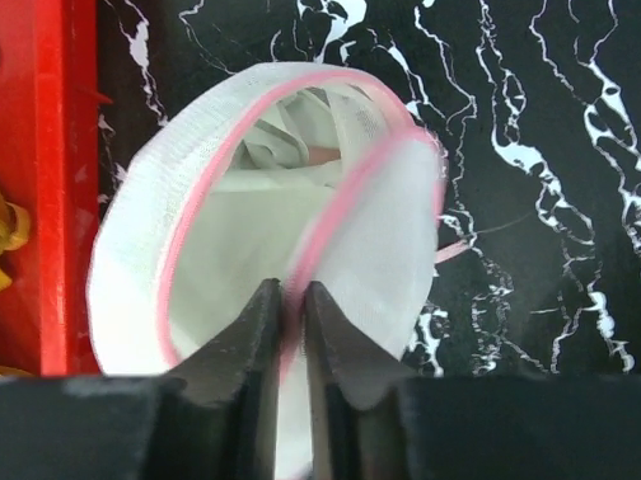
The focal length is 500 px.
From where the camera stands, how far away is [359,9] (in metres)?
0.296

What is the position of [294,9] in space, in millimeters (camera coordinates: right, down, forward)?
(-16, -140, 297)

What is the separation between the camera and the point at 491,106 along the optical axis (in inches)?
11.80

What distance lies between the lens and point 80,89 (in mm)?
254

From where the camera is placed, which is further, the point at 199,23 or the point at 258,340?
the point at 199,23

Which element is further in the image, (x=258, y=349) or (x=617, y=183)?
(x=617, y=183)

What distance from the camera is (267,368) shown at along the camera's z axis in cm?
9.3

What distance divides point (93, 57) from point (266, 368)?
0.269 metres

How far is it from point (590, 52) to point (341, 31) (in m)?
0.148

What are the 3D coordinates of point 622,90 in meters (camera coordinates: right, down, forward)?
(0.178, -0.089, 0.298)

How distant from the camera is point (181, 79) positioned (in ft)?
0.986

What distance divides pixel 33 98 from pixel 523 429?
1.117ft

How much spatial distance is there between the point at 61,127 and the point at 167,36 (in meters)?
0.107

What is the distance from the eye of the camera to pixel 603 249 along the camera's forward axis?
305 mm

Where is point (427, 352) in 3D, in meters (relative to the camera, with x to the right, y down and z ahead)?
(0.066, 0.069, 0.311)

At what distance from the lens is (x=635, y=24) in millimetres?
296

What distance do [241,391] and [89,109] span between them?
0.261 m

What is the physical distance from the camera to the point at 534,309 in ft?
1.012

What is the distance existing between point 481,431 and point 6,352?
348 mm

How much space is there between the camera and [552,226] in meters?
0.305
